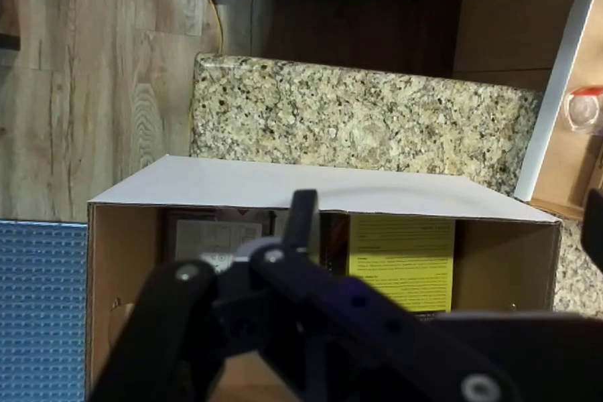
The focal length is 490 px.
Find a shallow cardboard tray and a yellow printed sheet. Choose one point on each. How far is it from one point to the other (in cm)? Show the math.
Shallow cardboard tray: at (554, 94), depth ≈ 66.7 cm
Yellow printed sheet: at (404, 261), depth ≈ 64.7 cm
Difference across the image ≈ 30.3 cm
Depth difference = 66.7 - 64.7 = 2.0 cm
Distance = sqrt(difference across the image^2 + depth difference^2) = sqrt(30.3^2 + 2.0^2) = 30.4 cm
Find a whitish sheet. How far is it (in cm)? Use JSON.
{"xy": [212, 241], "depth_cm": 60.6}
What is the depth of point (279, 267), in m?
0.11
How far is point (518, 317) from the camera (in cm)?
9.8
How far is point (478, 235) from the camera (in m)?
0.62
